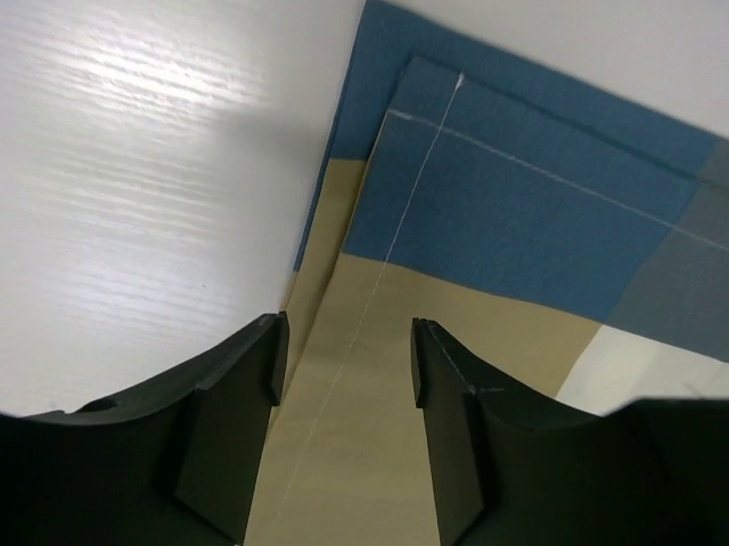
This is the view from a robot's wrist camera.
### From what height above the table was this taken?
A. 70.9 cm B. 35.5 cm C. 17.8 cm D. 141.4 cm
C.

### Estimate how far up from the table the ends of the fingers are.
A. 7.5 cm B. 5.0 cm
B.

